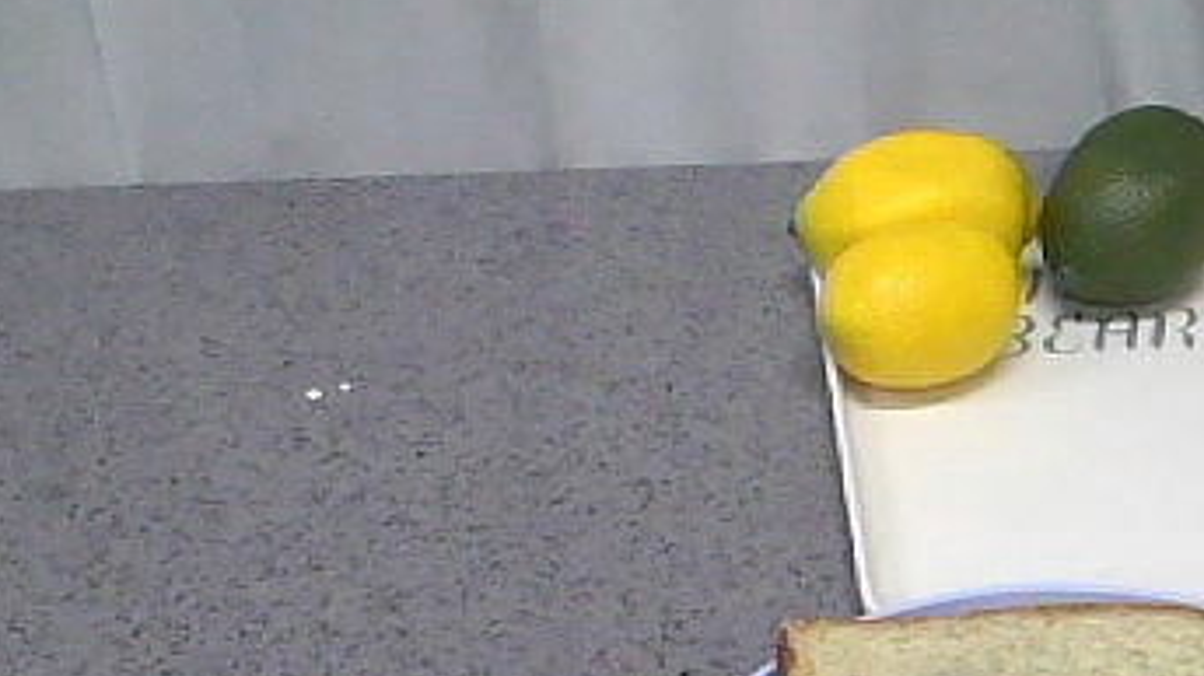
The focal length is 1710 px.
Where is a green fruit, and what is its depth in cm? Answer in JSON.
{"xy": [1135, 208], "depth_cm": 61.7}
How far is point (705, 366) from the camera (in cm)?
63.2
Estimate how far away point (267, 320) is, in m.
0.665
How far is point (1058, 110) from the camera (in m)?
0.774
